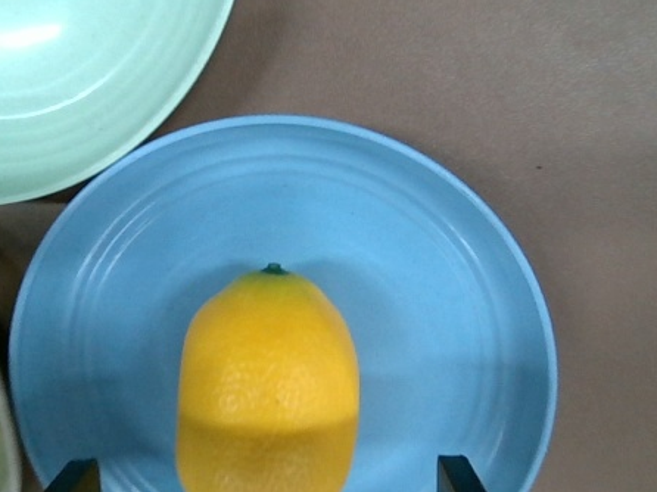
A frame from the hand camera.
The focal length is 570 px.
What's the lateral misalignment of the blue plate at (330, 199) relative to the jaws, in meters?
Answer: 0.019 m to the right.
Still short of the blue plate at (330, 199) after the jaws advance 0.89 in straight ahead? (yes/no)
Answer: yes
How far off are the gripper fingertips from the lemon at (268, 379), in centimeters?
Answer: roughly 2.5 cm
